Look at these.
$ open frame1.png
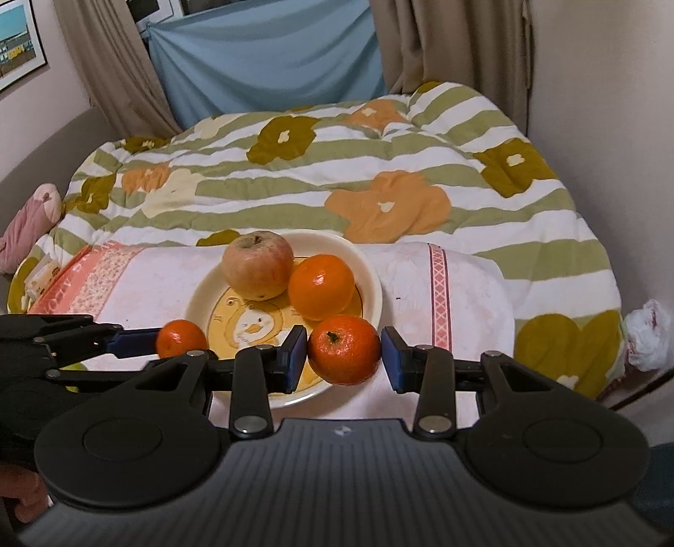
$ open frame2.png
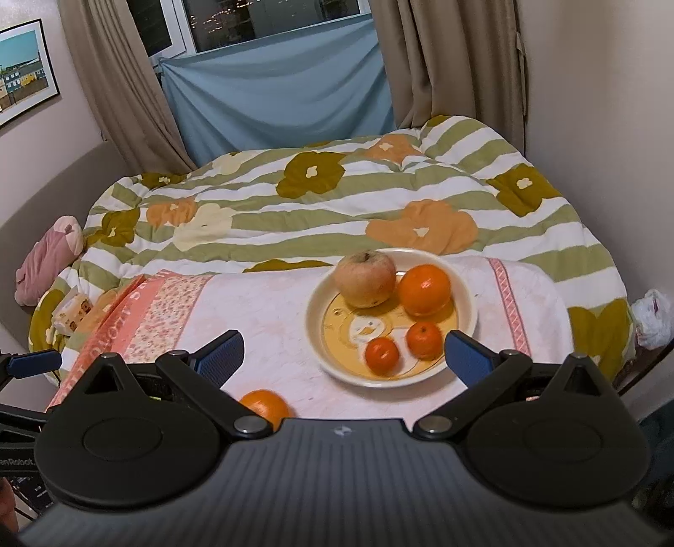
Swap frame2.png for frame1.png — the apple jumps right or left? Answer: left
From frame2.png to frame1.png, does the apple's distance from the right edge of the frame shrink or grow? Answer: grow
